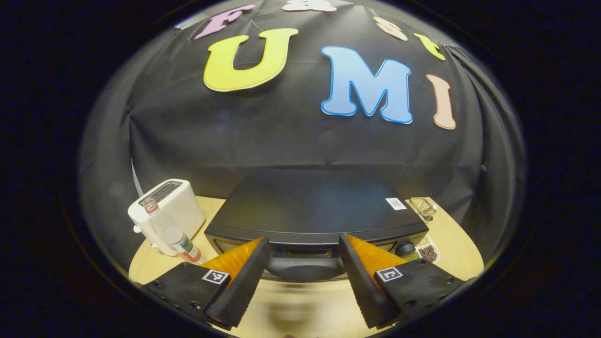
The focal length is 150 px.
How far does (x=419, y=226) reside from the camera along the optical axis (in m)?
0.167

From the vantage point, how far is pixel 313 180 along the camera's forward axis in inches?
12.93

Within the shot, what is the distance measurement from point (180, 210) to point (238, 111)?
372mm

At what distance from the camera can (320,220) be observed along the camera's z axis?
20.2 centimetres

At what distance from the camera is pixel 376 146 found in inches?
17.64

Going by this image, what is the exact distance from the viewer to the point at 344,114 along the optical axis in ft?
1.364

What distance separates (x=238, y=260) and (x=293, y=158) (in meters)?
0.405

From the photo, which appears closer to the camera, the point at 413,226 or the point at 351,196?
the point at 413,226

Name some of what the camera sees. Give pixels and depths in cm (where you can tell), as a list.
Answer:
- wooden table [460, 244]
- door handle [305, 268]: 13.9 cm
- white toaster [170, 207]

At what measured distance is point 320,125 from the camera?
432 mm

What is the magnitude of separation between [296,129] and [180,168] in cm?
52.2

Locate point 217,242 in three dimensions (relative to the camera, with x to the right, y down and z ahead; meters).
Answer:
(-0.118, 0.113, 0.168)

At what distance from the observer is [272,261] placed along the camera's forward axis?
14.5 centimetres

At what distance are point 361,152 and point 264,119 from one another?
33.0cm

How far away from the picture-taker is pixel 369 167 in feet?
1.586

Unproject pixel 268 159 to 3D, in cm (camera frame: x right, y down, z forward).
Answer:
(-10.4, -5.0, 47.8)

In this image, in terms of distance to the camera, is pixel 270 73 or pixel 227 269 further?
pixel 270 73

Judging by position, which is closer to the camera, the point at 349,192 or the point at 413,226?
the point at 413,226
